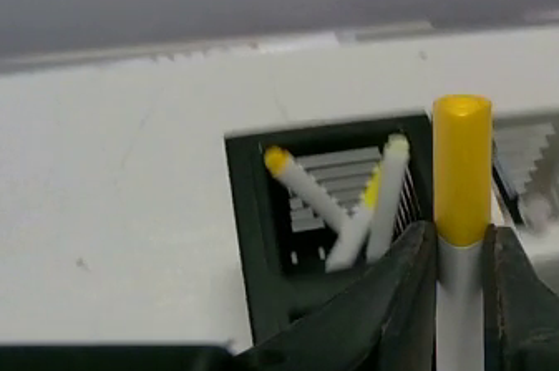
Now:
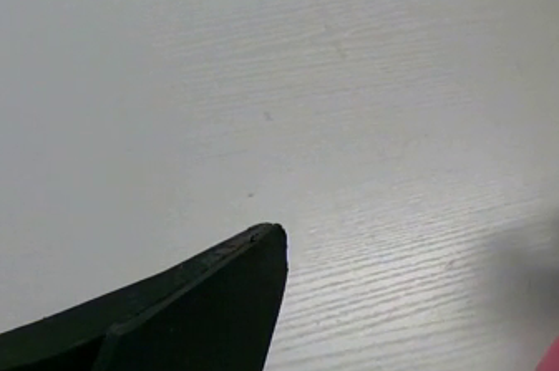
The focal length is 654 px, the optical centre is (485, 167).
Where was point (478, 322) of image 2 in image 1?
out of view
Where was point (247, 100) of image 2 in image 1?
out of view
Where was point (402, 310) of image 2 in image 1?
out of view
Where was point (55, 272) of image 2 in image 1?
out of view
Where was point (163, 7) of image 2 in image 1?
out of view
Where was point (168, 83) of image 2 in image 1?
out of view
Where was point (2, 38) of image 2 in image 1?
out of view
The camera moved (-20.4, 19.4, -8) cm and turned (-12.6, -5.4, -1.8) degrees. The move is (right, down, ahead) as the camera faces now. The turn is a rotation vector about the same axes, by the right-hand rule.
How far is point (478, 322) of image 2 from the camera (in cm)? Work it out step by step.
Same point in image 1: out of view, so can't triangulate
Depth by eye ~ 37.0 cm
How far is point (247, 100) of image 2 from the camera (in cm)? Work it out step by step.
Same point in image 1: out of view, so can't triangulate
Depth by eye ~ 40.4 cm
